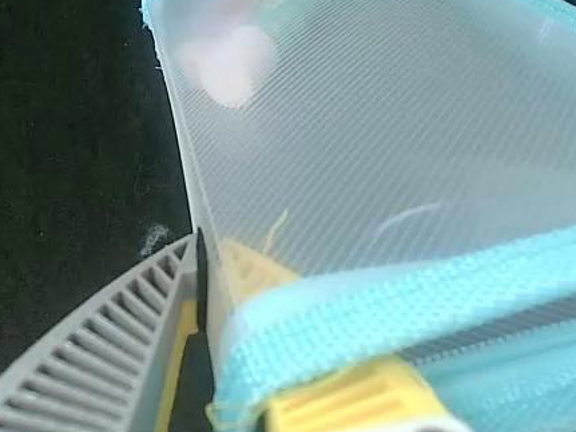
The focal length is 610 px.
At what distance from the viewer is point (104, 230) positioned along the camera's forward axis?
260 millimetres

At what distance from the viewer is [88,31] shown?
255mm

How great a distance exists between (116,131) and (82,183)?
27 mm

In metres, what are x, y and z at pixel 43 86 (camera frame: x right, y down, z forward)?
(-0.105, -0.055, 0.255)

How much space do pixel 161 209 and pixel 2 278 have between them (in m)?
0.073

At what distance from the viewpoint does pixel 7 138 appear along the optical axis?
25.5cm

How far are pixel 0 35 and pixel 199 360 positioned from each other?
0.537 feet

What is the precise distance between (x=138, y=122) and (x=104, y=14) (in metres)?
0.049

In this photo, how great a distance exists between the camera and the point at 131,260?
0.858ft

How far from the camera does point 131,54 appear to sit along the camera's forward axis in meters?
0.256

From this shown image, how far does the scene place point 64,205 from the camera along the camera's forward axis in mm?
258

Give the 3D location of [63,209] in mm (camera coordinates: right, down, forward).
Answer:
(-96, -3, 258)

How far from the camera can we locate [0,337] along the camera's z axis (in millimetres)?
259

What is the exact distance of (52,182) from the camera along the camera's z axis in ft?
0.842

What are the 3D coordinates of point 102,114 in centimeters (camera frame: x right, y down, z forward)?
(-8.0, -4.4, 25.6)

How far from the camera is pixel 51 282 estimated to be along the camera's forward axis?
25.9 centimetres
